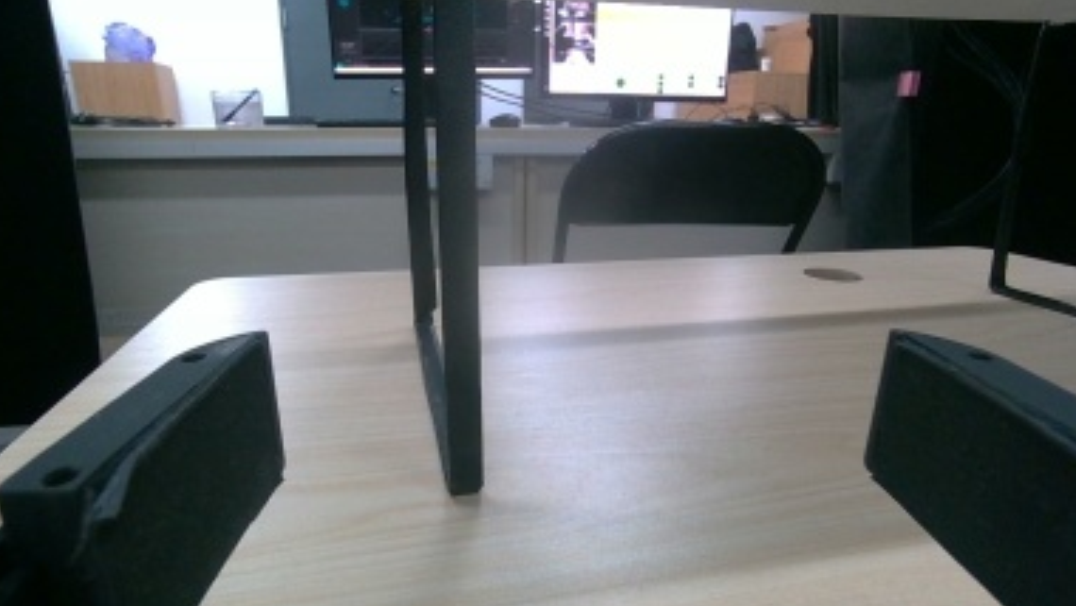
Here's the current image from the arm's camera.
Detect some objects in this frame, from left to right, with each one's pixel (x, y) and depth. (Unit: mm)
- cardboard box: [100, 89]; 3766 mm
- pen holder cup: [233, 109]; 1539 mm
- computer monitor: [630, 55]; 1824 mm
- black folding chair: [709, 174]; 984 mm
- cardboard box: [788, 46]; 4238 mm

